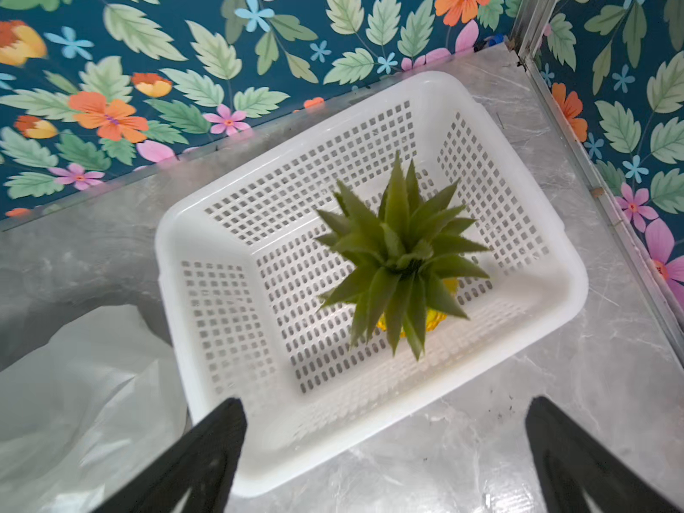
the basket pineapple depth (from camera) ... 0.164 m
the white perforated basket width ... 0.359 m
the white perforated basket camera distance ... 0.317 m
